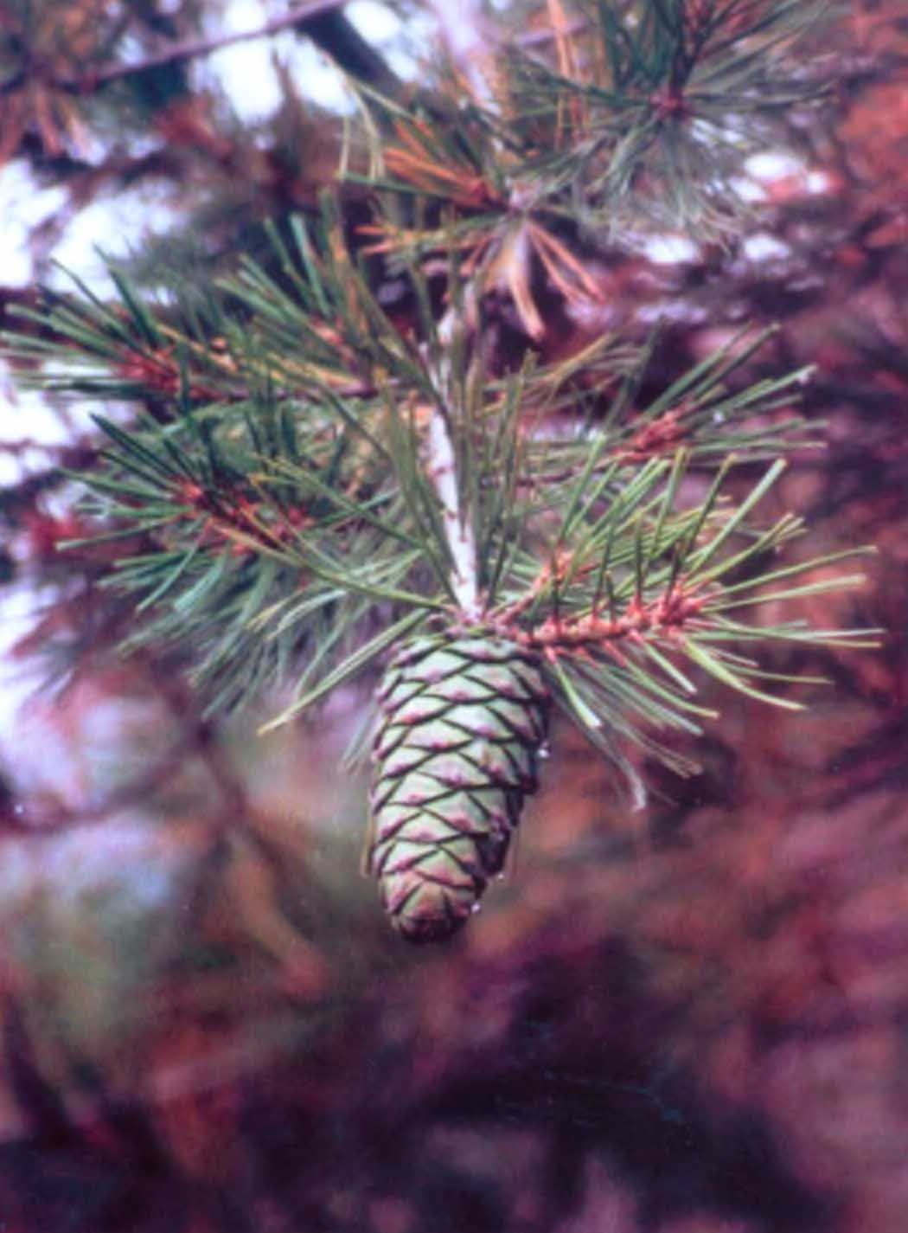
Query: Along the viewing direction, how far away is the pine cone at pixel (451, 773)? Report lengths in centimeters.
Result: Somewhere near 62.7cm.
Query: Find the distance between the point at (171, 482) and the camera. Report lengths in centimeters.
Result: About 69.7cm from the camera.
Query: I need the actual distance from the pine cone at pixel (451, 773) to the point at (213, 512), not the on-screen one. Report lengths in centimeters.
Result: Estimated: 15.6cm.
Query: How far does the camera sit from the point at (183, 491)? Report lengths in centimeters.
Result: About 70.2cm.
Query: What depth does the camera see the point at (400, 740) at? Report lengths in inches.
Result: It's about 25.3in away.
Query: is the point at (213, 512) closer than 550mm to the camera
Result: No.
